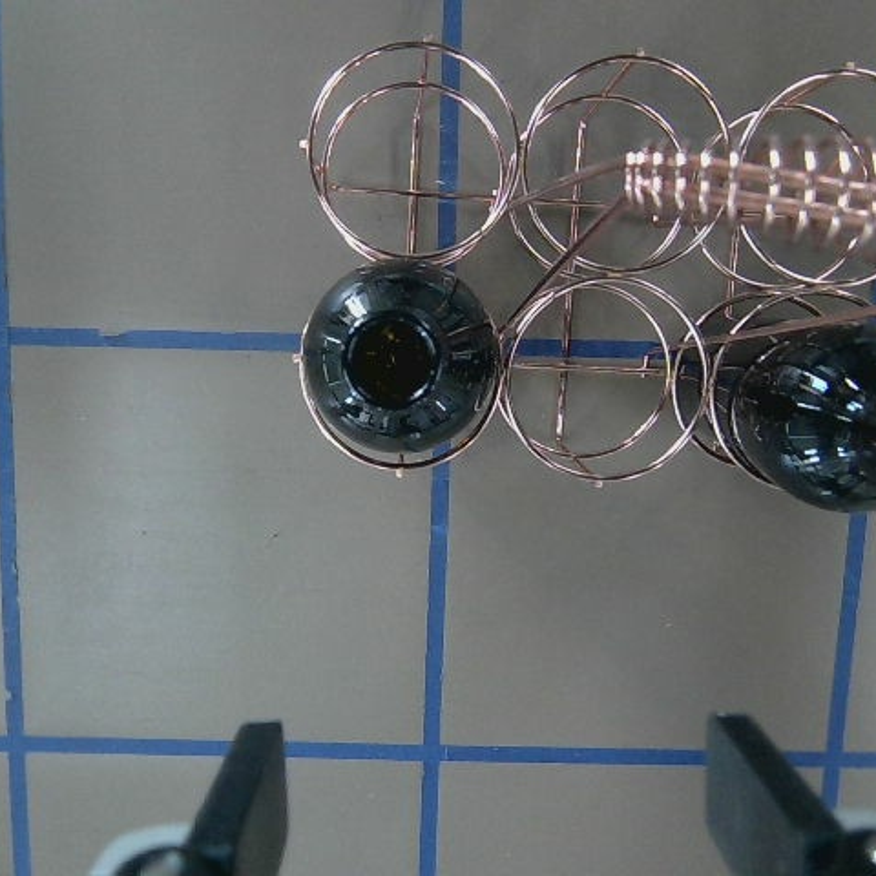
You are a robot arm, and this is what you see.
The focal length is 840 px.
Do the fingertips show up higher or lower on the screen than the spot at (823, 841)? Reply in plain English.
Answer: In the image, the fingertips appear higher than the spot at (823, 841).
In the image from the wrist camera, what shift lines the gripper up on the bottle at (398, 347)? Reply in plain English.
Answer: Jog 0.8 inches to the left and 3.0 inches up.
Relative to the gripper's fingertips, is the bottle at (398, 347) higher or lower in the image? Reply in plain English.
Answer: In the image, the bottle at (398, 347) appears higher than the gripper's fingertips.
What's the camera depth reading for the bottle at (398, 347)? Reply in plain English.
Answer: Somewhere near 8.3 inches.
